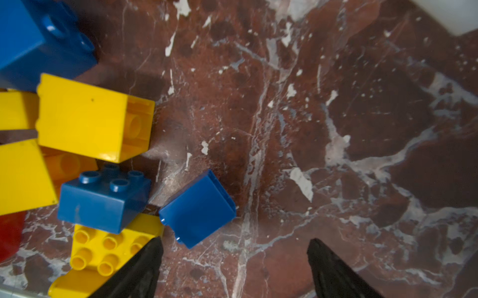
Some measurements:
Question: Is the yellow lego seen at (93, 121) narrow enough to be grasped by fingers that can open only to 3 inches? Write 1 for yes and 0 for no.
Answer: 1

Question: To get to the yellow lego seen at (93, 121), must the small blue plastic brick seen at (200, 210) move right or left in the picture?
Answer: left

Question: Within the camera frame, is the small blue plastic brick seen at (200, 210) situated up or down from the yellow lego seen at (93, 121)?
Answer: down

